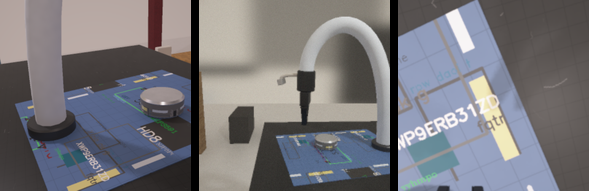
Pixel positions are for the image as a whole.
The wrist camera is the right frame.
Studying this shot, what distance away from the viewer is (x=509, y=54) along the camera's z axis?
0.727ft

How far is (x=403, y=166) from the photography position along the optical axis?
0.231 m

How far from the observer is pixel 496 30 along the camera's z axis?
21.7cm

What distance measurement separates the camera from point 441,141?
22.9 centimetres

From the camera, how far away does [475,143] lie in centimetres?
23.2

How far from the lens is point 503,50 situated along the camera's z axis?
221 mm

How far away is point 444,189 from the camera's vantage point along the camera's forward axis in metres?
0.162

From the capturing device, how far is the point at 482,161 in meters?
0.235
